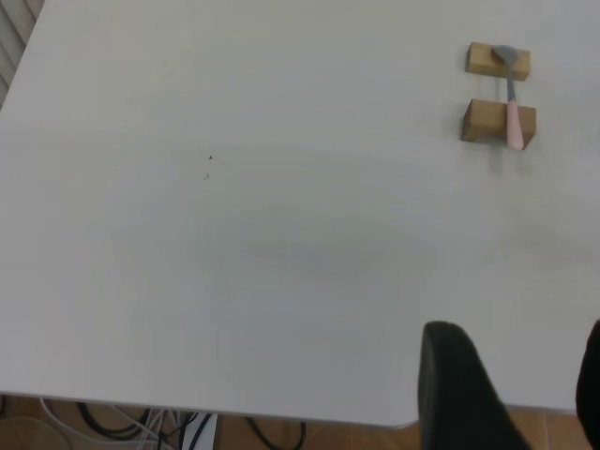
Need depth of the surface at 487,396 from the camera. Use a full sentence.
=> The estimated depth of the surface at 487,396 from the camera is 9.3 cm.
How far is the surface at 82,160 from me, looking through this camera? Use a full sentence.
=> The surface at 82,160 lies at roughly 54.0 cm from the camera.
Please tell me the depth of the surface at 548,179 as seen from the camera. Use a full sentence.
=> The estimated depth of the surface at 548,179 from the camera is 54.1 cm.
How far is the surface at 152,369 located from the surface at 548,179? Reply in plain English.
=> Straight-line distance, the surface at 152,369 to the surface at 548,179: 39.2 cm.
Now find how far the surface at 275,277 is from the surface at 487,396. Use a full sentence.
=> The straight-line distance between the surface at 487,396 and the surface at 275,277 is 40.4 cm.
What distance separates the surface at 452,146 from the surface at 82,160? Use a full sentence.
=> The actual distance between the surface at 452,146 and the surface at 82,160 is close to 35.0 cm.
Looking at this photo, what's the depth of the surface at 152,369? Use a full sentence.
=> The camera is separated from the surface at 152,369 by 45.8 cm.
